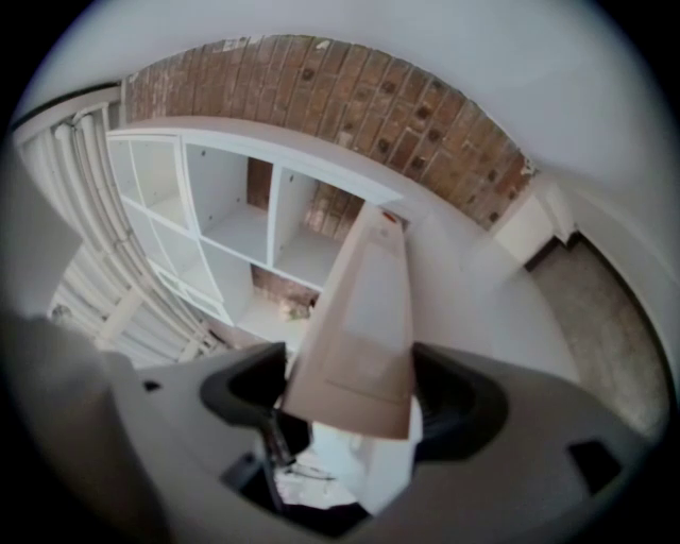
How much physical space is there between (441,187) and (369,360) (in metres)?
0.57

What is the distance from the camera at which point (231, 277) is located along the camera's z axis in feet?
2.15

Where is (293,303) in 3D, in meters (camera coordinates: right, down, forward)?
(-0.319, 0.241, 1.027)

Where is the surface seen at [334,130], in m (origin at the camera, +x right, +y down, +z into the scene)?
(-0.023, -0.418, 0.397)

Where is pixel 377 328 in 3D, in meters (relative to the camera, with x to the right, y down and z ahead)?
(0.021, 0.036, 0.089)

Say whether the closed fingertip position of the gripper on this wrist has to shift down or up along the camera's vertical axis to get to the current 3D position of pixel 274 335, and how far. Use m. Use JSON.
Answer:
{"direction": "down", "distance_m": 0.375}

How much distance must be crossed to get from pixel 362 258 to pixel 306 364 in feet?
0.27

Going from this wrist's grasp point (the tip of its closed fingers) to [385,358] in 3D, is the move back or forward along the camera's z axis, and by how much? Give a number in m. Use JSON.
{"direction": "back", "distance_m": 0.030}

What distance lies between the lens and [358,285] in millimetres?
105

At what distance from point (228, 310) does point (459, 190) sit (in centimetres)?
113.7

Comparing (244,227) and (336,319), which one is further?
(244,227)

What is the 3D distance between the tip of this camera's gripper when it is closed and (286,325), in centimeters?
99.6

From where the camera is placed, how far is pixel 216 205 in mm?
377

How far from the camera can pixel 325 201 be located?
1.882 feet

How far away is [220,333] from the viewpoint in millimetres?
2827

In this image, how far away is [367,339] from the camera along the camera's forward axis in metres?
0.08

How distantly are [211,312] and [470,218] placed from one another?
138.8cm

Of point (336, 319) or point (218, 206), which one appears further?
point (218, 206)

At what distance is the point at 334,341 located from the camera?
0.08 metres

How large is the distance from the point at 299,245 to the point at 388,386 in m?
0.45

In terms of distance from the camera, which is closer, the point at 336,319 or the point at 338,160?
the point at 336,319

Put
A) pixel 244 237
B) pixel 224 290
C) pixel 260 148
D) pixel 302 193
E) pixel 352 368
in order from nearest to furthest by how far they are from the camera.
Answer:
1. pixel 352 368
2. pixel 260 148
3. pixel 302 193
4. pixel 244 237
5. pixel 224 290

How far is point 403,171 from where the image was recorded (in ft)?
1.45

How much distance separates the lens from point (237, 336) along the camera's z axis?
8.231 ft

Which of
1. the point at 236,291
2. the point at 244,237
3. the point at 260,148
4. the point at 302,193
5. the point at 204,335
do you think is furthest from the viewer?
the point at 204,335

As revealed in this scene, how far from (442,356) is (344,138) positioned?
1.837ft

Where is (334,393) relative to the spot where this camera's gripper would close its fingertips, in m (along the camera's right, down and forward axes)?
(0.004, 0.001, -0.049)
